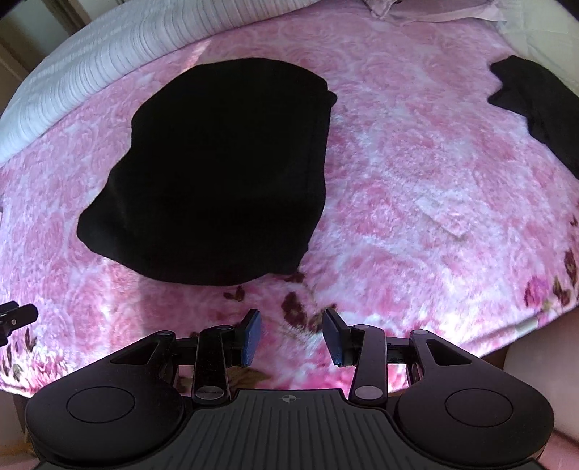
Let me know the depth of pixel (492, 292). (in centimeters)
About 29.8 cm from the camera.
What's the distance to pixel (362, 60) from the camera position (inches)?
Pixel (362, 60) sits about 17.1 in away.
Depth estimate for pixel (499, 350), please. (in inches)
Roughly 11.0 in.
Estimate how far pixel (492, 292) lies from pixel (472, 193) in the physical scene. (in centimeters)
roughly 15.2 cm
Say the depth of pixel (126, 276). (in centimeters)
Depth: 37.7 cm.
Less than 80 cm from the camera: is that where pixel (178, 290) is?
Yes.
